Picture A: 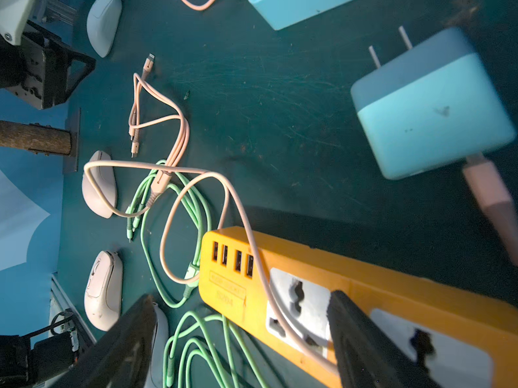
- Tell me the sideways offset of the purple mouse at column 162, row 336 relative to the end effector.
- left 3.1 in
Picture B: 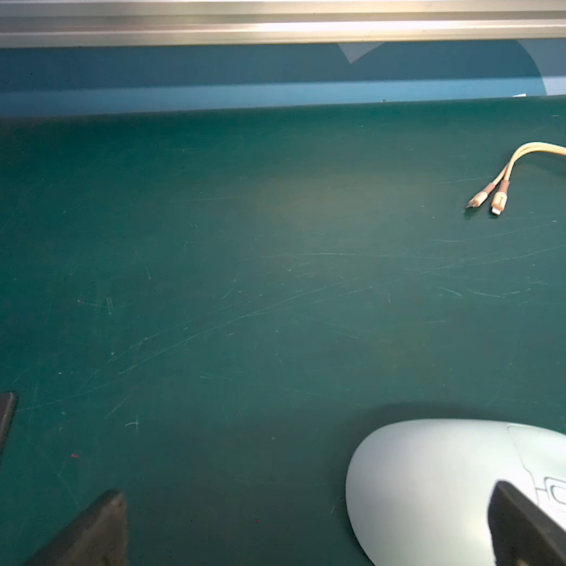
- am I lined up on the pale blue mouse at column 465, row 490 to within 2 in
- no
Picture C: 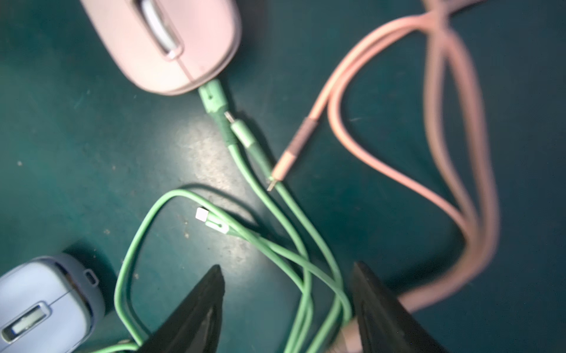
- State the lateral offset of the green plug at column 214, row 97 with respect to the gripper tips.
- left 1.4 in
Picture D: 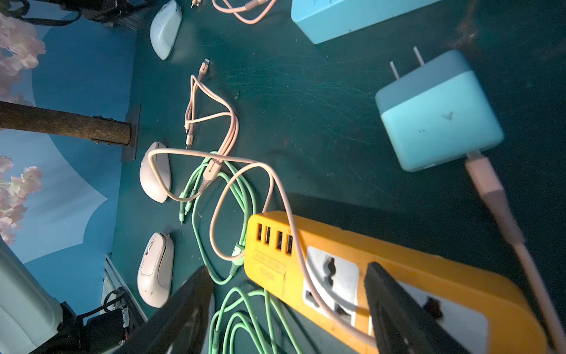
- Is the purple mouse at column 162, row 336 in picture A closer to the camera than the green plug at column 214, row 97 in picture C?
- no
